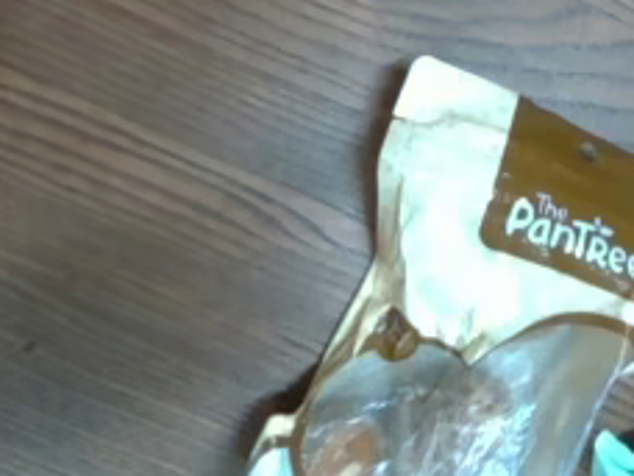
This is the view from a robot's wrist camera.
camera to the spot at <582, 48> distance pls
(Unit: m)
0.376 metres

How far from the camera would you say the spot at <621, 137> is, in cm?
38.0 centimetres

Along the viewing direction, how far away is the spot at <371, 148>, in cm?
37.3 centimetres

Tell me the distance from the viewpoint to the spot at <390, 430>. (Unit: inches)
13.5 inches

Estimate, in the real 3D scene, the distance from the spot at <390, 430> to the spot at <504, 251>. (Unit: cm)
7.8 centimetres

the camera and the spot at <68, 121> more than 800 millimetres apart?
no

